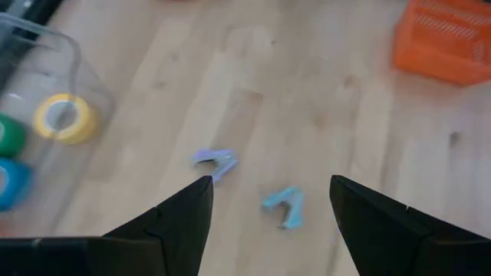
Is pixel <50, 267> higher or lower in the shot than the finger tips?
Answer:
In the shot, pixel <50, 267> appears lower than the finger tips.
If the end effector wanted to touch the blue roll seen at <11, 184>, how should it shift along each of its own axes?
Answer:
Looks like 28.2 cm left, 8.9 cm down and 15.1 cm forward.
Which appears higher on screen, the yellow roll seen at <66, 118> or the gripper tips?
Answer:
In the image, the yellow roll seen at <66, 118> appears higher than the gripper tips.
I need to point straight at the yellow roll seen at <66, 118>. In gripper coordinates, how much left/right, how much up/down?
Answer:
The sideways and vertical offset from the gripper's axis to the yellow roll seen at <66, 118> is 23.7 cm left and 2.3 cm down.
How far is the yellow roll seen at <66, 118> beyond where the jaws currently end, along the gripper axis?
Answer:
Approximately 20.0 cm.
